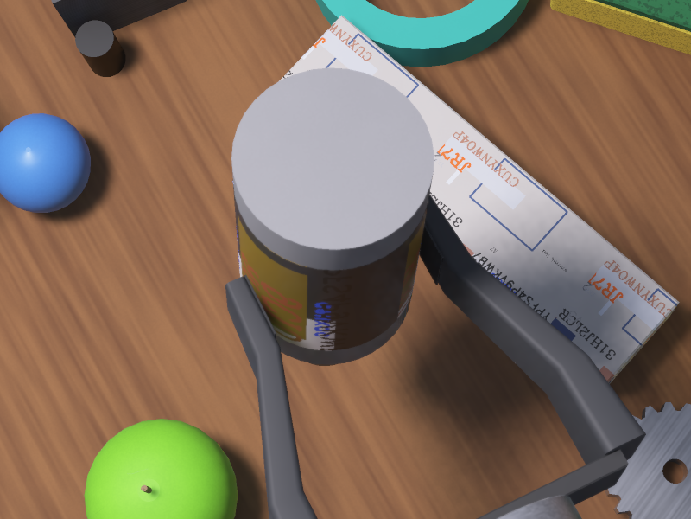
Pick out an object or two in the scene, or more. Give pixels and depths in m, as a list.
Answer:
- cap (100, 48): 0.729 m
- bottle (332, 209): 0.488 m

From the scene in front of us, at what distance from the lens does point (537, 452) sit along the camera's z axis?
70.8cm

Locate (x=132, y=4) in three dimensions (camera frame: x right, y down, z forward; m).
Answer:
(-0.094, -0.112, 0.741)

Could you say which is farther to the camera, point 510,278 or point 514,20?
point 514,20

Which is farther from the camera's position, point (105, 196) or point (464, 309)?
point (105, 196)

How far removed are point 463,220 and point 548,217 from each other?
35 mm

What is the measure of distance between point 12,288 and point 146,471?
125mm

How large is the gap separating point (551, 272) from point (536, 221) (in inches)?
0.89

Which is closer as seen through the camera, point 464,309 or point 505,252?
point 464,309

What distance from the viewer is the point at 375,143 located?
49.6 centimetres

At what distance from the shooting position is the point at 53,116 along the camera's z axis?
28.40 inches

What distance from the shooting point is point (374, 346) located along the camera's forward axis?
57.0cm

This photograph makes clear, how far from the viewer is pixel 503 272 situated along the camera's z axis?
690mm

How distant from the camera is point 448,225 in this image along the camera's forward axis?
55.1cm

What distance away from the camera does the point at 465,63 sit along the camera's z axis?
0.746 metres

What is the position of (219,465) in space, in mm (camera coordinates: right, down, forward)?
(-50, 82, 674)

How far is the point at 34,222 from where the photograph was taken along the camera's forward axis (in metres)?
0.744

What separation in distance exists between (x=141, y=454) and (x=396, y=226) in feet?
0.721
